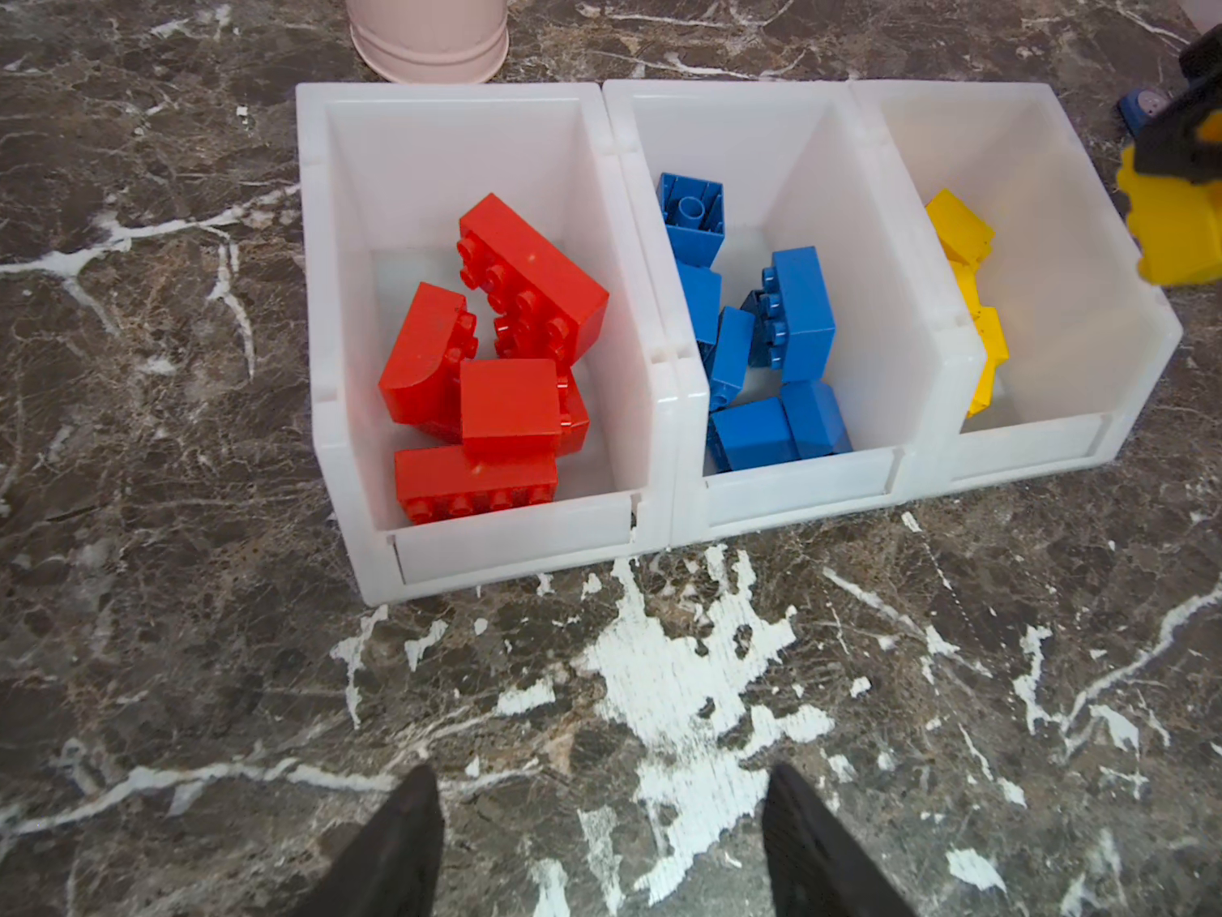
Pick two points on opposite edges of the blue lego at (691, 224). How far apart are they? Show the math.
Actual size ≈ 4.2 cm
Opposite edges: (689, 177), (694, 265)
Apparent size = sqrt((694 - 689)^2 + (265 - 177)^2) = 88 px
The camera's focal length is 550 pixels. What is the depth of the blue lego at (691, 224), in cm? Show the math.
Distance from the camera = focal length * actual size / apparent size = 550 * 4.2 / 88 = 26.2 cm
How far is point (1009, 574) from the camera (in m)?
0.284
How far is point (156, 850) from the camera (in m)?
0.195
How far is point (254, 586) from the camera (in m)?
0.226
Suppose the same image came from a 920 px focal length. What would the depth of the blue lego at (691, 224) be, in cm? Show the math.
Distance from the camera = focal length * actual size / apparent size = 920 * 4.2 / 88 = 43.9 cm
